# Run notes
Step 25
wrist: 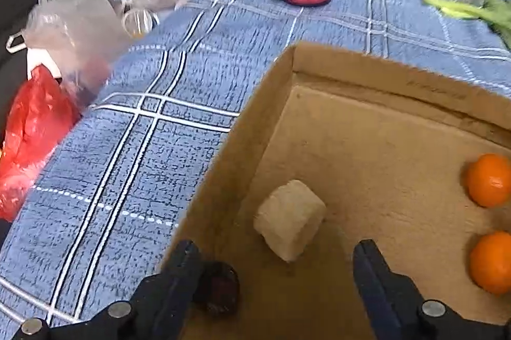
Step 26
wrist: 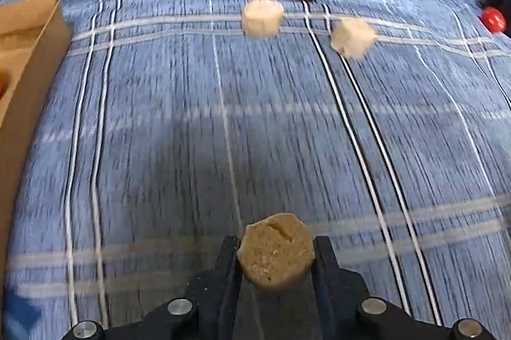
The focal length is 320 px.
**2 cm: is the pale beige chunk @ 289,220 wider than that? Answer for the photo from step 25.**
Yes.

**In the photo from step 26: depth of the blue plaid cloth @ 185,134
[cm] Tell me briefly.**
The blue plaid cloth @ 185,134 sits about 15.9 cm away.

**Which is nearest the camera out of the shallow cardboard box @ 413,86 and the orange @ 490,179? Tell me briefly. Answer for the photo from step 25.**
The orange is closer to the camera.

